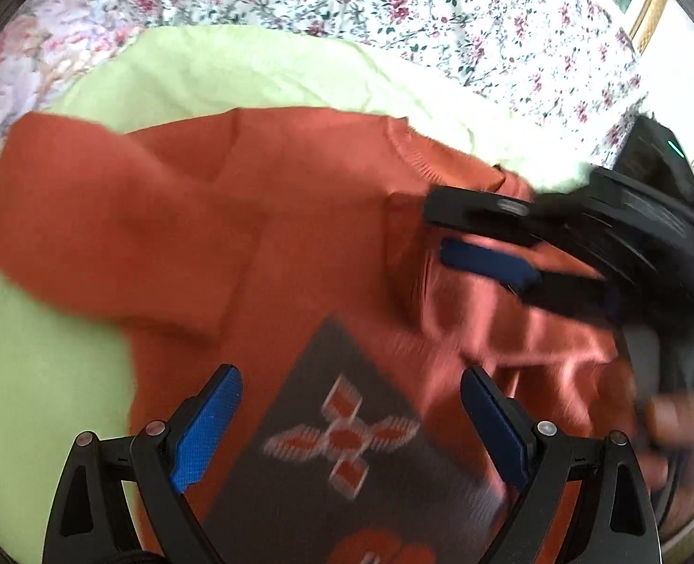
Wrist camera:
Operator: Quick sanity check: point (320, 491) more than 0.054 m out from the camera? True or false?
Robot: True
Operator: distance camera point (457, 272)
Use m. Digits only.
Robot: 0.163
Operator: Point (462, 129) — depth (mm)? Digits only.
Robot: 330
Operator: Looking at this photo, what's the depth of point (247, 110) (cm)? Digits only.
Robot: 20.1
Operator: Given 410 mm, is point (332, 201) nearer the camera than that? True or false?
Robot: True
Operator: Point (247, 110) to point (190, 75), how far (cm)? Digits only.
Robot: 14.2
